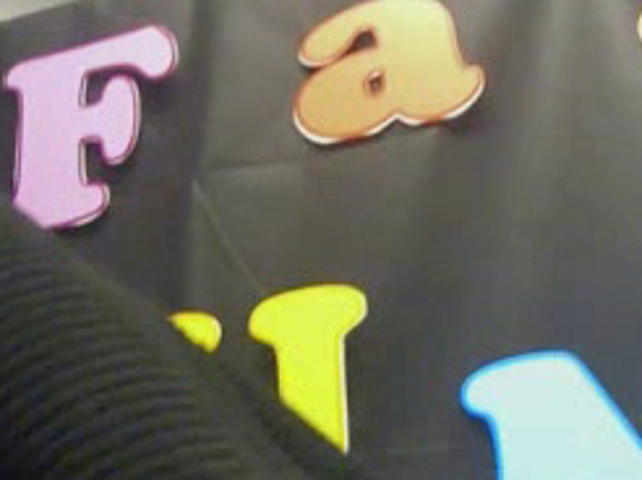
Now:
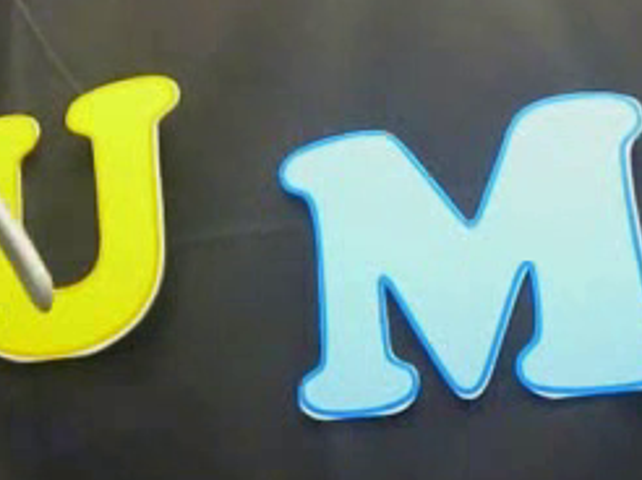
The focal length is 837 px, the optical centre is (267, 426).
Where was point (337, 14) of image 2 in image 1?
[517, 224]
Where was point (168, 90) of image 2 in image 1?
[355, 302]
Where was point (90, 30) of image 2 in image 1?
[270, 227]
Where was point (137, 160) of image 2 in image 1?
[322, 374]
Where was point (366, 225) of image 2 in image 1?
[547, 449]
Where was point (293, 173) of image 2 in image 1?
[475, 393]
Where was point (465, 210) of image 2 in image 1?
out of view
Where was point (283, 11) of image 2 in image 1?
[463, 219]
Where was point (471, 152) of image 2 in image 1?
out of view
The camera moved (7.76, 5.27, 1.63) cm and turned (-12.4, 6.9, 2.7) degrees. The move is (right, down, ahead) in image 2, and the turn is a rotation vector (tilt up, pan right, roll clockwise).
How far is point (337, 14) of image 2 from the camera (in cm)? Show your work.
Match in image 1: (517, 224)
Lens distortion: too large to triangulate
Depth by eye ≈ 74.9 cm
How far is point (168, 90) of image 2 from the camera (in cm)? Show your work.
Match in image 1: (355, 302)
Lens distortion: too large to triangulate
Depth by eye ≈ 78.9 cm
